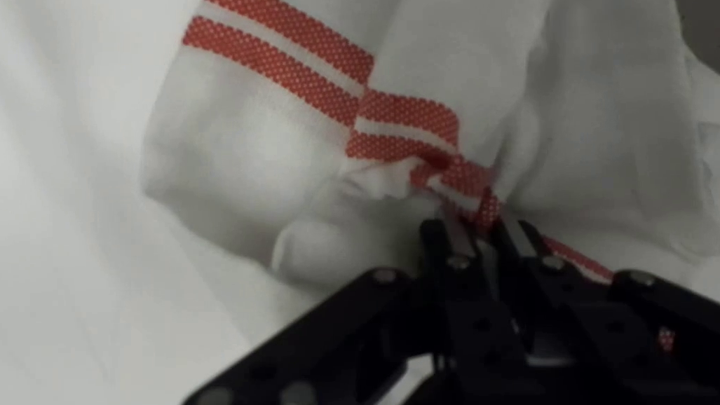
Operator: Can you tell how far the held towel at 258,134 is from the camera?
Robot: 6.1in
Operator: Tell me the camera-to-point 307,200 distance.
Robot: 6.3in
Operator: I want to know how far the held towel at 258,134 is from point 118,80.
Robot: 2.0in
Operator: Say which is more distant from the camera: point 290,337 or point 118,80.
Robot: point 118,80
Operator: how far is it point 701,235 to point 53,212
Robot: 8.5in
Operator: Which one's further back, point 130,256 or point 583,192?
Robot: point 130,256
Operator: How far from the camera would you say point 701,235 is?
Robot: 6.5in
